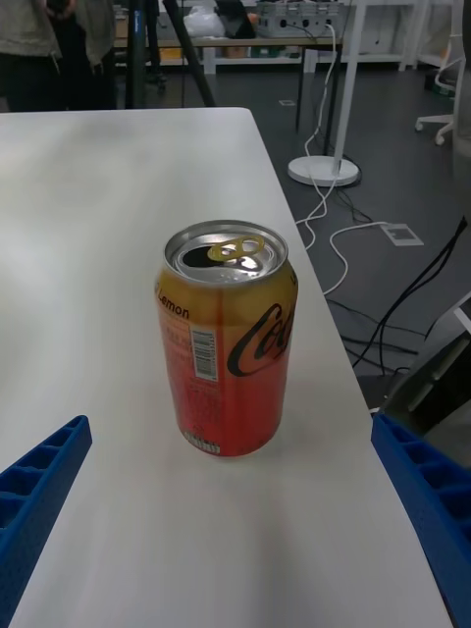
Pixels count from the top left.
[request] How wide is the can from the gripper's point of view?
[reply] Approx. 6.1 cm.
[request] How long is the can at its longest point?
[reply] Approx. 12.7 cm.
